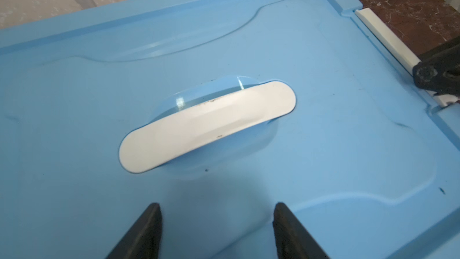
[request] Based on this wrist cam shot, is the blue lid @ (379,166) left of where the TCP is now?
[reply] No
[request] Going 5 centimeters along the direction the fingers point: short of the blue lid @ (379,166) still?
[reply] No
